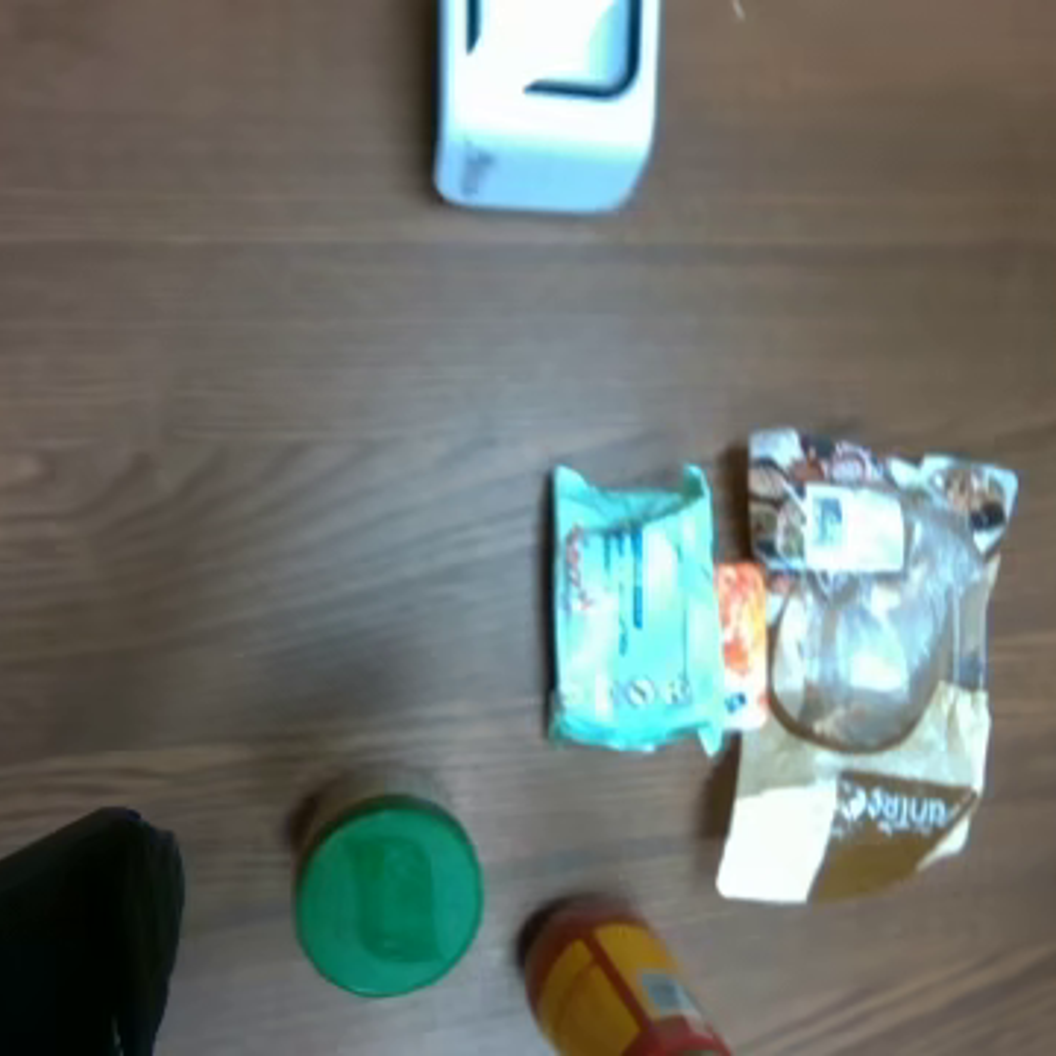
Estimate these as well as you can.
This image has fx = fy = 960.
- the teal packet at (635,567) long side: 11.5 centimetres
- the teal packet at (635,567) width across: 7.1 centimetres
